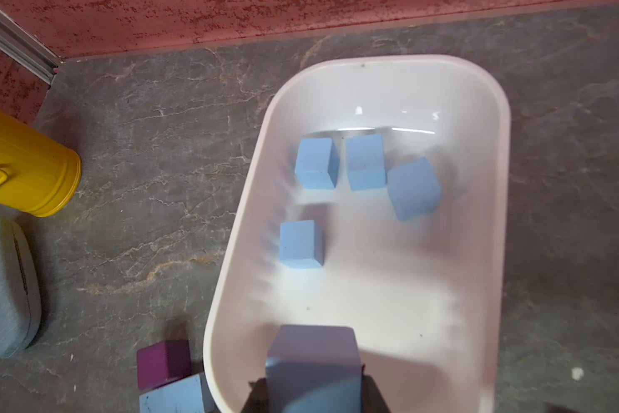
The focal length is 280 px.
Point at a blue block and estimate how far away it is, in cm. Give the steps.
Pixel: (314, 371)
Endpoints: (268, 388), (360, 390)
Span in pixels = √((360 − 268)² + (390 − 388)²) = 92 px
True span ≈ 2.8 cm
Distance from the camera = focal length × true span / span in pixels = 280 × 2.8 / 92 = 8.5 cm
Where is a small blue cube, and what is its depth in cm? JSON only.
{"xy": [317, 156], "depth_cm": 23.4}
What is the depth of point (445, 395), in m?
0.19
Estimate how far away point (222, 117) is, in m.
0.32
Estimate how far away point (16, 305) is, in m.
0.29
